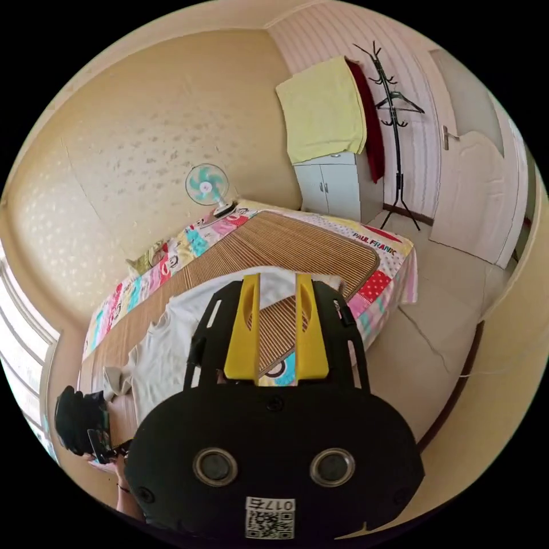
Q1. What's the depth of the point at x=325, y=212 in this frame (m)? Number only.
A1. 1.94

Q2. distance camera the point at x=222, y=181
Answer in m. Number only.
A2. 1.31

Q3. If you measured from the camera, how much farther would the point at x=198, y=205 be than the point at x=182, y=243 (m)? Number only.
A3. 0.21

